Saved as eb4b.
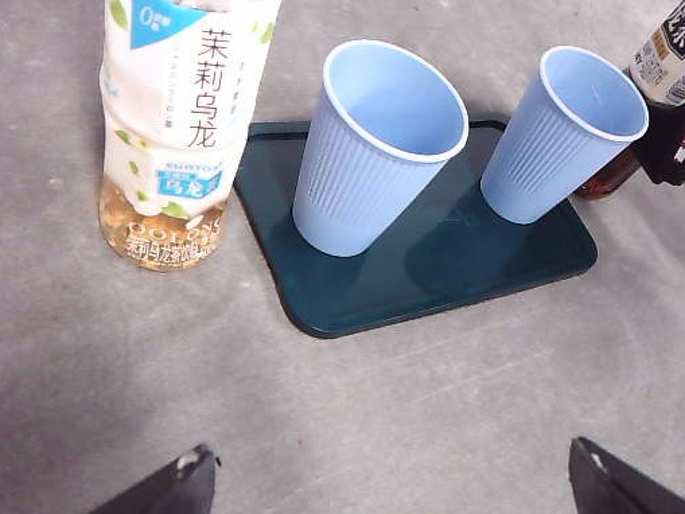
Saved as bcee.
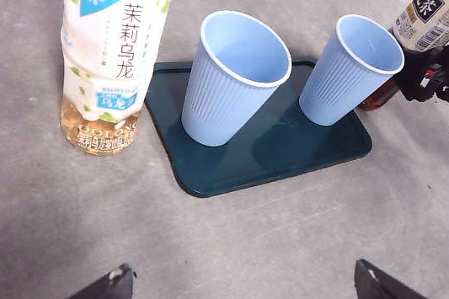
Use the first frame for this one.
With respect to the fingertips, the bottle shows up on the left side of the frame.
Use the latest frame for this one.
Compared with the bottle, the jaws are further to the right in the image.
